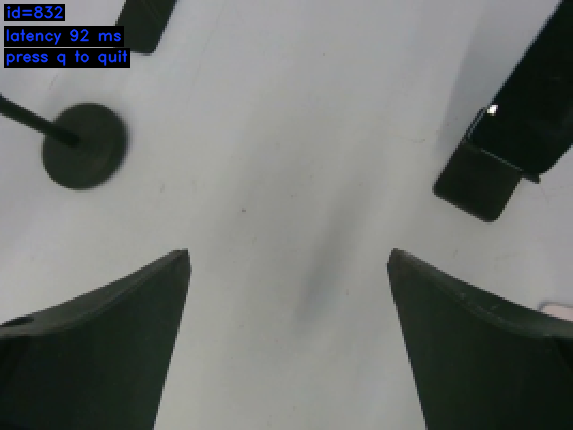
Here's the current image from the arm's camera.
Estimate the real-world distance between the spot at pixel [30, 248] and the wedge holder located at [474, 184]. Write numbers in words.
five hundred twenty-one millimetres
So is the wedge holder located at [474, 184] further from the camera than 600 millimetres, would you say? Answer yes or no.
no
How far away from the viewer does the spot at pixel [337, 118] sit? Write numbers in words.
four hundred twelve millimetres
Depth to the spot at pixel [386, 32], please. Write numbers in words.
four hundred thirty-two millimetres
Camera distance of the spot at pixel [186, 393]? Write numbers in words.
three hundred sixty-one millimetres
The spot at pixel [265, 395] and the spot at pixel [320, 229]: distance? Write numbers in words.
one hundred seventy-nine millimetres
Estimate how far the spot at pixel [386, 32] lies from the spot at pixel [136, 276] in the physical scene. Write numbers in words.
four hundred thirty-nine millimetres
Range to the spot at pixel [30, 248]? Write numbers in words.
four hundred twenty-five millimetres
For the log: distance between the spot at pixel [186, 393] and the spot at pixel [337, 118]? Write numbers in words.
three hundred forty-six millimetres
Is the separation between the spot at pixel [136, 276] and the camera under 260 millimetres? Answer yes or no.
yes
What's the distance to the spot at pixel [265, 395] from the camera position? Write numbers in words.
three hundred fifty millimetres
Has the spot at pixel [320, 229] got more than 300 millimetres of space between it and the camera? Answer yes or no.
yes
